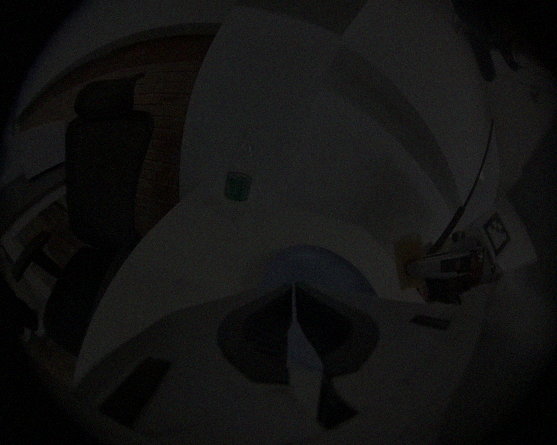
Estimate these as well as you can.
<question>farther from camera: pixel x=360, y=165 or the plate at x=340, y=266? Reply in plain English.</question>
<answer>Of pixel x=360, y=165 and the plate at x=340, y=266, the one farther from the camera is pixel x=360, y=165.</answer>
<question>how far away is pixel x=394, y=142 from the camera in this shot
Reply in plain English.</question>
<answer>Pixel x=394, y=142 sits 0.581 meters from the camera.</answer>
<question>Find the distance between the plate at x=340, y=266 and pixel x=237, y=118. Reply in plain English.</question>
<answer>The distance separating the plate at x=340, y=266 and pixel x=237, y=118 is roughly 0.519 meters.</answer>
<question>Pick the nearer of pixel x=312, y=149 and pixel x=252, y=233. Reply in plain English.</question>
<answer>For pixel x=312, y=149 versus pixel x=252, y=233, closer to the camera is pixel x=252, y=233.</answer>
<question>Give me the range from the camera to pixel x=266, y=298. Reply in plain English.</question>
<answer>The range from the camera to pixel x=266, y=298 is 0.079 meters.</answer>
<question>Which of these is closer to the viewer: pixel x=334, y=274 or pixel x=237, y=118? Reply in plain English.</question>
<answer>Between pixel x=334, y=274 and pixel x=237, y=118, the one that comes first in depth is pixel x=334, y=274.</answer>
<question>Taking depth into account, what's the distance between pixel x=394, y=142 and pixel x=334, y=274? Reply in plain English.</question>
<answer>The 3D distance between pixel x=394, y=142 and pixel x=334, y=274 comes to 0.870 meters.</answer>
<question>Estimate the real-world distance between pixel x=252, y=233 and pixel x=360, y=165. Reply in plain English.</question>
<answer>Straight-line distance, pixel x=252, y=233 to pixel x=360, y=165: 0.701 meters.</answer>
